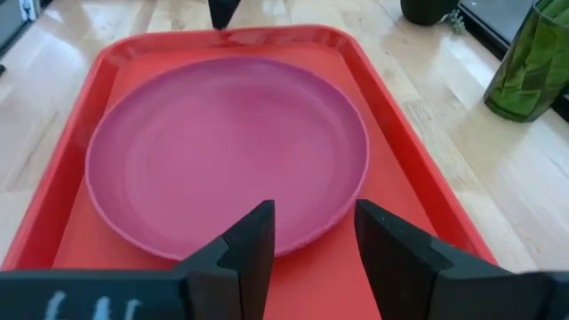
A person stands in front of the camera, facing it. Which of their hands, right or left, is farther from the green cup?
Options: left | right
right

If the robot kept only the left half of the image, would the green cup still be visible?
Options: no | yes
no

